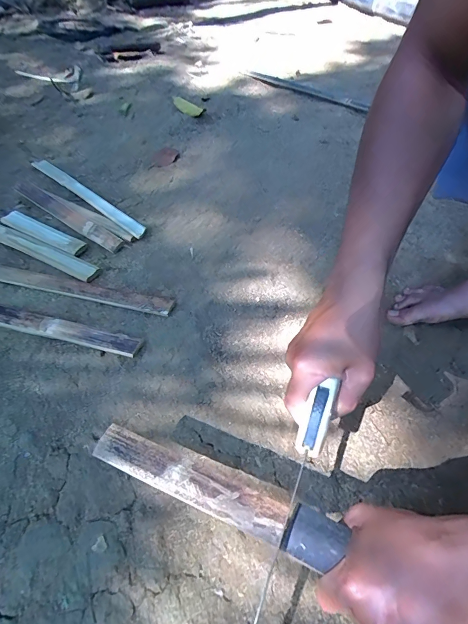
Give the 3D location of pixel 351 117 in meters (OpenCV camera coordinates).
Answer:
(0.366, -0.606, 1.120)

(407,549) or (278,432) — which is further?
(278,432)

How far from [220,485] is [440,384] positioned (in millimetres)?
374

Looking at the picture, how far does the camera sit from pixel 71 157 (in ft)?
3.089

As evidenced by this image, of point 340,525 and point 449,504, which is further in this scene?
point 449,504

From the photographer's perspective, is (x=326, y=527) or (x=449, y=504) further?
(x=449, y=504)

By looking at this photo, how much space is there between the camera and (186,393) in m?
0.506

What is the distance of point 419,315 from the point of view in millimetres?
571

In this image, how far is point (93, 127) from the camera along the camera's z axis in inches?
42.06

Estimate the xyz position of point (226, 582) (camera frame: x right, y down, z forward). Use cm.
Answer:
(-0.8, 28.2, 37.4)

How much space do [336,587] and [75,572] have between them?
265mm

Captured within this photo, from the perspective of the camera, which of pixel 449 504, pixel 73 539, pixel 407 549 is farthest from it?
pixel 449 504

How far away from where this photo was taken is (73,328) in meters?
0.548

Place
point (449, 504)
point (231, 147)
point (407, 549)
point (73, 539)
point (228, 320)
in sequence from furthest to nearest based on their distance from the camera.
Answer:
point (231, 147)
point (228, 320)
point (449, 504)
point (73, 539)
point (407, 549)

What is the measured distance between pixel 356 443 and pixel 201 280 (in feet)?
1.205

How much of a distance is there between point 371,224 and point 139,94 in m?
1.185

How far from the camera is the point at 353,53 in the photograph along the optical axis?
156.8cm

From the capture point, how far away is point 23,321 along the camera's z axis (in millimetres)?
557

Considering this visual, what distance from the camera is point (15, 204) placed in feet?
2.606

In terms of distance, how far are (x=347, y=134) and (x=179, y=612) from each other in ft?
3.737

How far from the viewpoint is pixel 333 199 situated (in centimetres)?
82.5

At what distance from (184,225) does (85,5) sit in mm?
2175

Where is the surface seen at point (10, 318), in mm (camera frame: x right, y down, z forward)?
(-348, 11, 560)
